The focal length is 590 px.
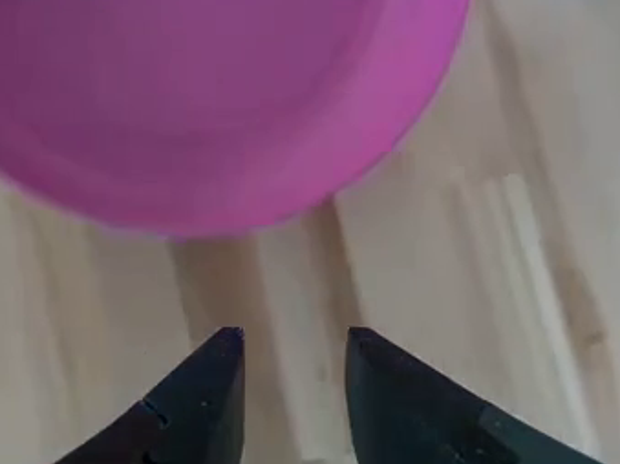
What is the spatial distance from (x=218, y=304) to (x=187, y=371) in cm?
21.7

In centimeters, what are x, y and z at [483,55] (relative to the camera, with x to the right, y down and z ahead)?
(8.3, -8.6, 30.0)

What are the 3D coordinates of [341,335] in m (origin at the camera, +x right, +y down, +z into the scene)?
(0.014, 0.050, 0.289)

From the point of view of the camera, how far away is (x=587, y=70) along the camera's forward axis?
11.64 inches

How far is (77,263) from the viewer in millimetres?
305

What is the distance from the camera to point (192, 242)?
0.991ft

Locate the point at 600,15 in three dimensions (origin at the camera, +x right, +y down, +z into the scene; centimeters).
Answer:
(13.7, -10.3, 29.8)

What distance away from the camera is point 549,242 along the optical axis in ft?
0.942

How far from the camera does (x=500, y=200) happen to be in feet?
0.956

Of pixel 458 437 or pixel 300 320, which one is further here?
pixel 300 320

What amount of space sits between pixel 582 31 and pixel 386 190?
0.389 feet

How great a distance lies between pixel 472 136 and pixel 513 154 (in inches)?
0.81

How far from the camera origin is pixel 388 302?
0.290 m

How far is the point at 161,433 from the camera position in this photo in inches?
2.51

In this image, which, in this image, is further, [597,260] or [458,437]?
[597,260]

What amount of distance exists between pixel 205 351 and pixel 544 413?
0.234 meters

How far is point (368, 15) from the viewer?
228 millimetres

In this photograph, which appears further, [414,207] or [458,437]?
[414,207]

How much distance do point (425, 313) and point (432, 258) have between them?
0.026 meters

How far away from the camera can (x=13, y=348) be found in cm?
30.2

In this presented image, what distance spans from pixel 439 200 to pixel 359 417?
0.692 ft
